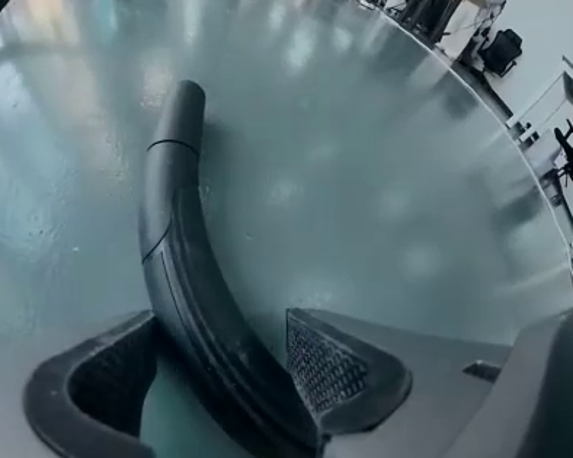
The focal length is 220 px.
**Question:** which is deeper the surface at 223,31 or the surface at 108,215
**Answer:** The surface at 223,31

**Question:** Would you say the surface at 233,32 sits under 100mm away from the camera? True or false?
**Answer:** False

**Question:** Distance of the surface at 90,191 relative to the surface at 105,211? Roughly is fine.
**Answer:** Roughly 25mm

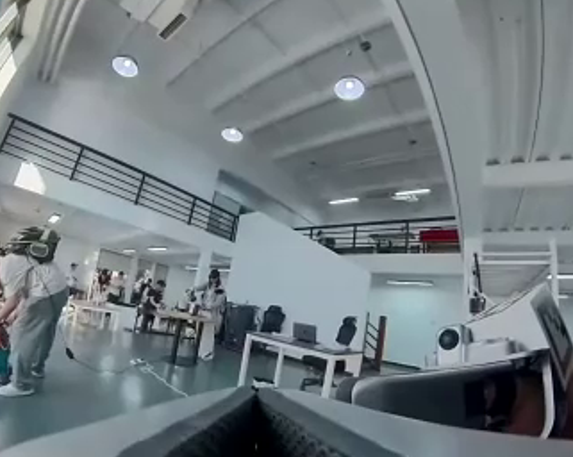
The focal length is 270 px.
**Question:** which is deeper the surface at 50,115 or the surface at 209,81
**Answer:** The surface at 209,81

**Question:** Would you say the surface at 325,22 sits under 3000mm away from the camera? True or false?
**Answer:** False

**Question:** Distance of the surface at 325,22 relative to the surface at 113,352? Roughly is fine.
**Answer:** Roughly 6940mm

